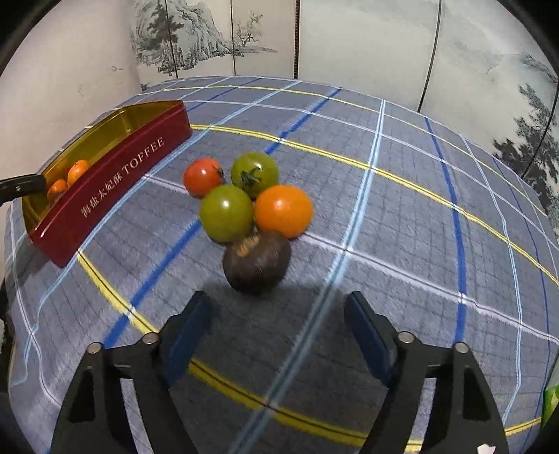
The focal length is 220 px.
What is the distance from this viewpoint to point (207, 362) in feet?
0.32

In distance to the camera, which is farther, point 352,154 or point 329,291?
point 352,154

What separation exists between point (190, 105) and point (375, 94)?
2.165 ft

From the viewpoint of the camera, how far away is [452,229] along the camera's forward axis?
0.15 metres

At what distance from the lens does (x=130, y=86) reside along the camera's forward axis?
3.696 ft

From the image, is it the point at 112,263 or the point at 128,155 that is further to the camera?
the point at 128,155

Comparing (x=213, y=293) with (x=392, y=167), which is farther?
(x=392, y=167)

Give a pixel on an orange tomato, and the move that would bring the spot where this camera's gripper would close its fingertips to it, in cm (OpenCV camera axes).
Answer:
[283, 209], offset (0.2, -5.3, -0.5)

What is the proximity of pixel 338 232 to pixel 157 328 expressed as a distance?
138 millimetres

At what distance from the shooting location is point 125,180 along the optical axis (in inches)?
6.89

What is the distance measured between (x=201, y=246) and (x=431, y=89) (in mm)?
852

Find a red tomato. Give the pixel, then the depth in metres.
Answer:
[203,176], 0.154 metres

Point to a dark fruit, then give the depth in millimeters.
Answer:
(256,262), 105 millimeters

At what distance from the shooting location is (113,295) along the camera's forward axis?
0.12 m

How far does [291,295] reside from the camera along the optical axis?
0.403 feet

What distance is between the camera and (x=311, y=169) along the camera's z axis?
7.61 inches

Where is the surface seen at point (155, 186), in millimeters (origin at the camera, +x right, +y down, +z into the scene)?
(-121, -50, 184)

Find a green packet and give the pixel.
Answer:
(551, 401)

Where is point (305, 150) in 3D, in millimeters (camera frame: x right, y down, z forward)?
(30, -92, 214)

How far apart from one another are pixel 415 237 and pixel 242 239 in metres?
0.13

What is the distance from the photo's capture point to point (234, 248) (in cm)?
11.8

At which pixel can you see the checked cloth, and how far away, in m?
[401, 244], 0.143 m
